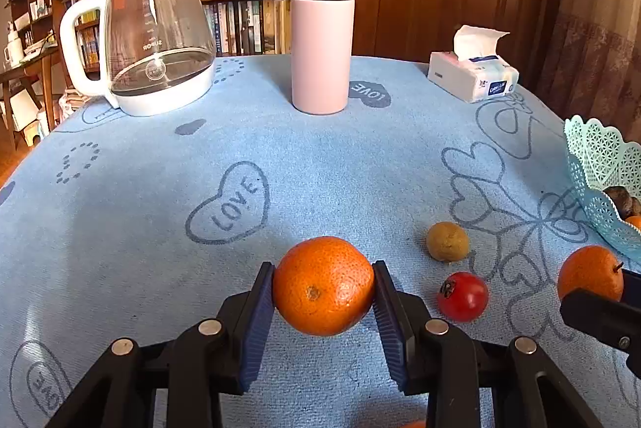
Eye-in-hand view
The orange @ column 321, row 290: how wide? 0.04 m
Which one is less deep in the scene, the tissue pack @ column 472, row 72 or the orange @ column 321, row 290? The orange
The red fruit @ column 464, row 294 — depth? 0.14 m
